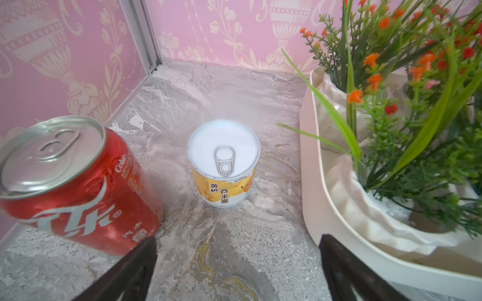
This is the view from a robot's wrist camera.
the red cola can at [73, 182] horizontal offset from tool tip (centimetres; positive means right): -8.6
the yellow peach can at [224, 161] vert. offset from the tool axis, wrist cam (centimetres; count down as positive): -0.2
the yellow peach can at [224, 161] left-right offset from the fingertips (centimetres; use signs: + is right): -1.4
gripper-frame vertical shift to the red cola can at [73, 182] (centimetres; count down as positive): -3.3
